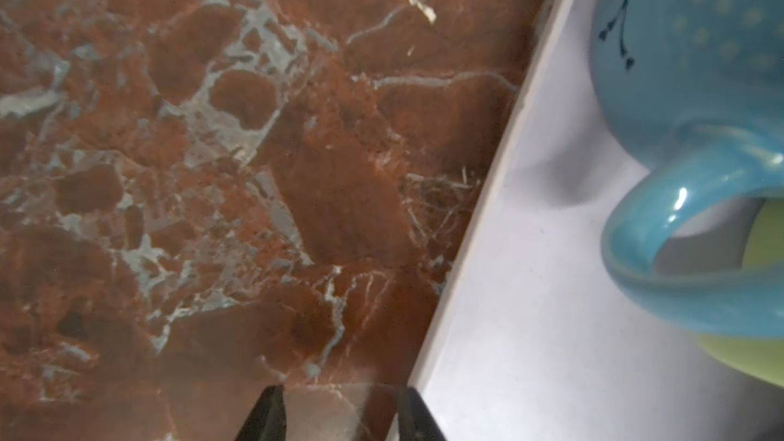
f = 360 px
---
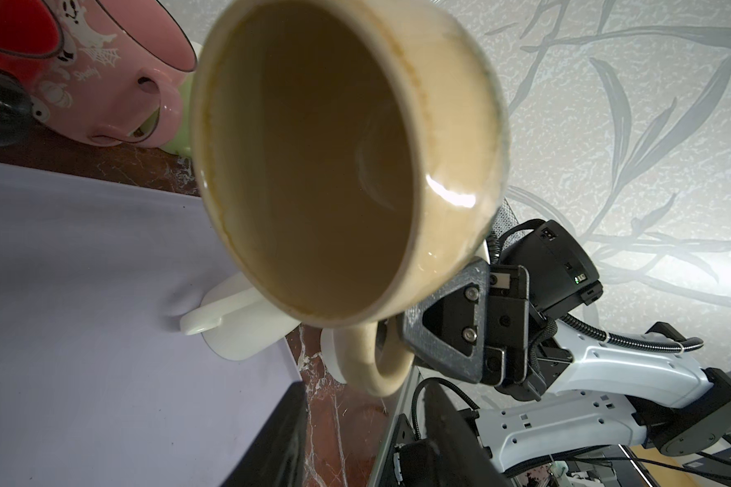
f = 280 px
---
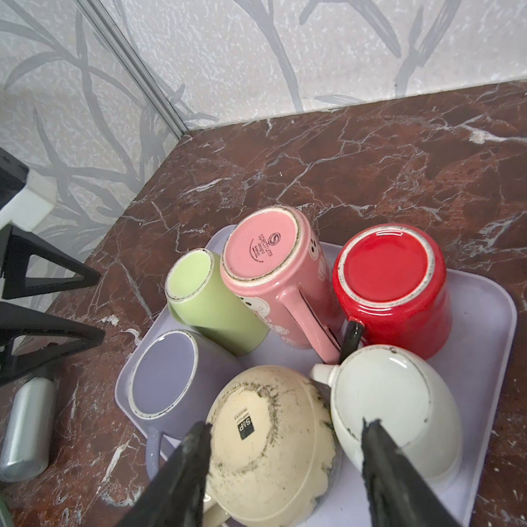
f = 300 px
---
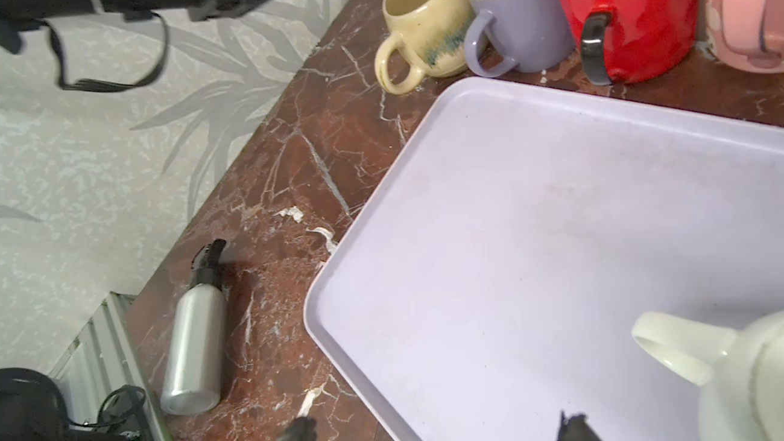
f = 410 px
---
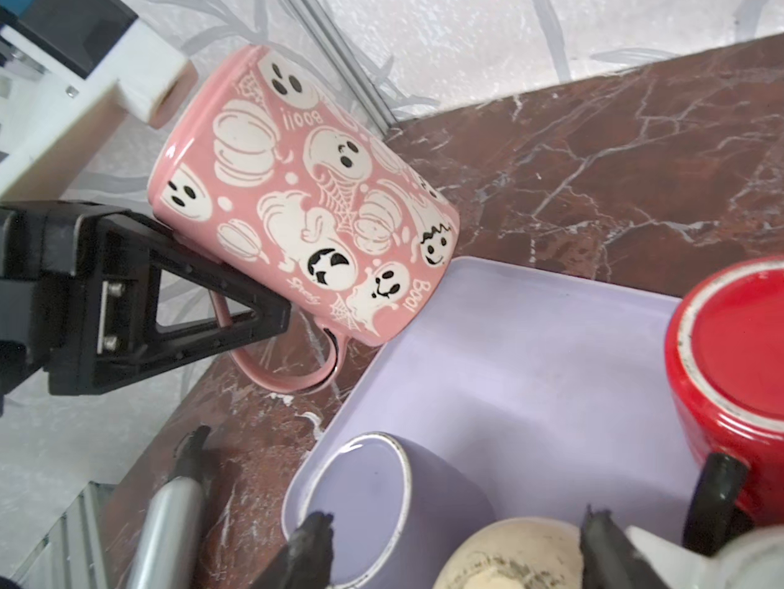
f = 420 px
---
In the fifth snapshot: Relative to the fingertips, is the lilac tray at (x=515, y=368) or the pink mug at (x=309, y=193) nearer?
The pink mug

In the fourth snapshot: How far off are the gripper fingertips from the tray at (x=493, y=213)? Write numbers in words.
Twenty-four centimetres

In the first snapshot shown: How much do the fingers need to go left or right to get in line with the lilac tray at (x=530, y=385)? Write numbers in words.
Six centimetres to the right

